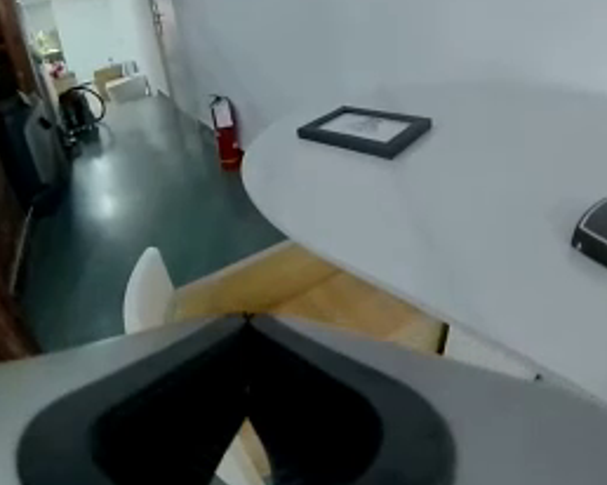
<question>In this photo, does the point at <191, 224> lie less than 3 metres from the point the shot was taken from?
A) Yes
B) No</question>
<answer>A</answer>
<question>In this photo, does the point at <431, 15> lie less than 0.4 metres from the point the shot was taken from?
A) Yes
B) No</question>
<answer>B</answer>
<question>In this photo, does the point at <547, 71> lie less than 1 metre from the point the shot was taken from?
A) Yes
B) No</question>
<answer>A</answer>
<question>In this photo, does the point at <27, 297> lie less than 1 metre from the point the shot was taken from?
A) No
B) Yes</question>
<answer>A</answer>
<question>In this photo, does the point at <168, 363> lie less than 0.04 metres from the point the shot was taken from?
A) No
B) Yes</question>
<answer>A</answer>
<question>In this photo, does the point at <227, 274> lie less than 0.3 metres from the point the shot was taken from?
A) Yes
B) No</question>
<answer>B</answer>
